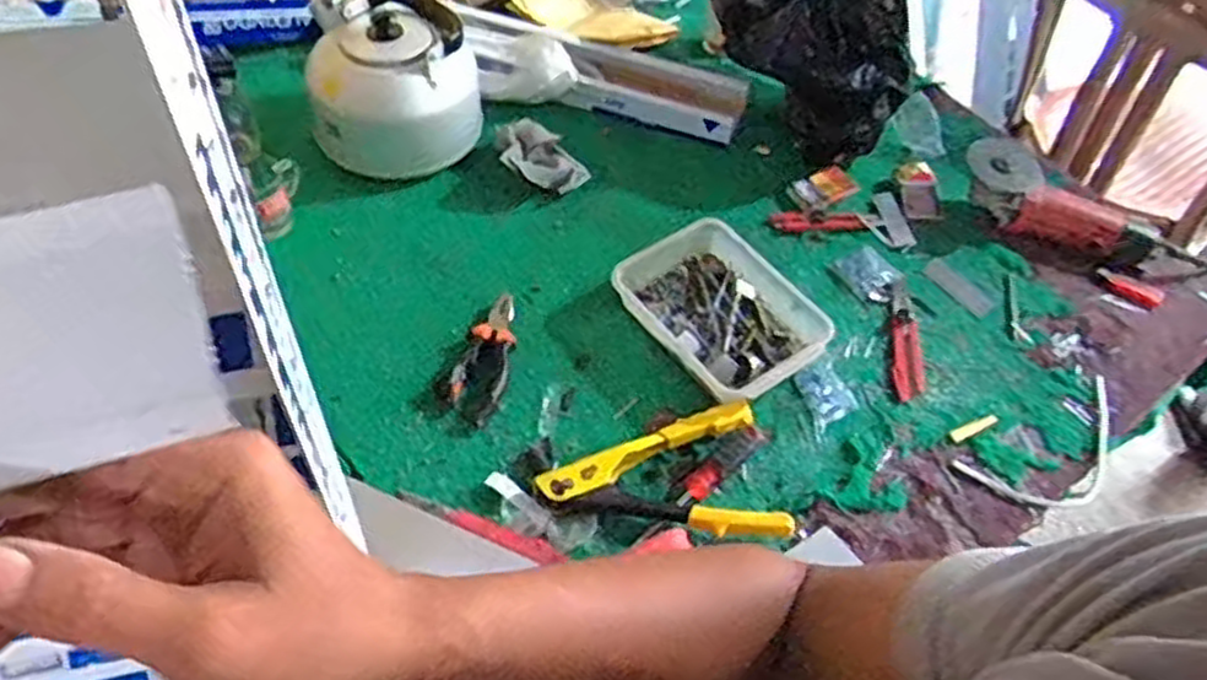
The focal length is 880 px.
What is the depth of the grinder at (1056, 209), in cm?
117.7
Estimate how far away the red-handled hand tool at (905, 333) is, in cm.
106.5
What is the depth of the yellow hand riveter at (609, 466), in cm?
89.7
